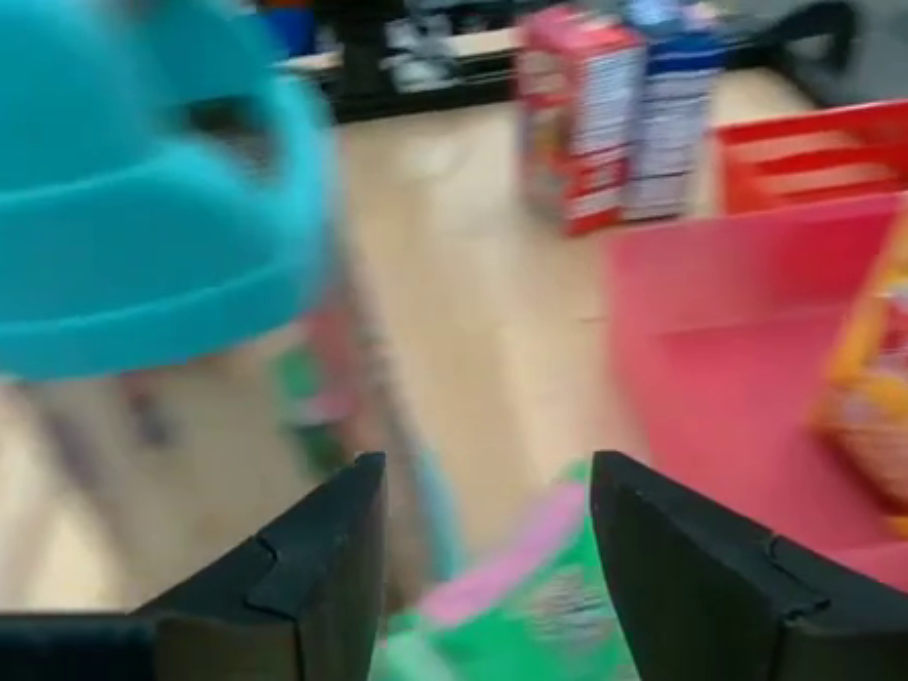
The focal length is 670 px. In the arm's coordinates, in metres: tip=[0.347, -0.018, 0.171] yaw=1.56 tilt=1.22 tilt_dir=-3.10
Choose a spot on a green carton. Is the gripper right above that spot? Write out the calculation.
Green carton: at (513, 628)
Going straight down, the gripper lands at: (499, 631)
Gap right in the image ≈ 0.003 m
Gap up in the image ≈ 0.000 m
Image right, in the arm's axes = (cos(yaw), sin(yaw)) = (cos(1.56), sin(1.56)) = (0.011, 1.000)
Image up, in the arm's axes = (-sin(yaw), cos(yaw)) = (-1.000, 0.011)
Move = gap right × image right + gap up × image up = 0.003 × (0.011, 1.000) + 0.000 × (-1.000, 0.011) = (0.000, 0.003) m
Target = tip + move = (0.347, -0.018) + (0.000, 0.003) = (0.347, -0.015) m
Distance to move = √(0.000² + 0.003²) = 0.003 m
Lined up (within 0.02 m)? 0.003 < 0.02, so yes
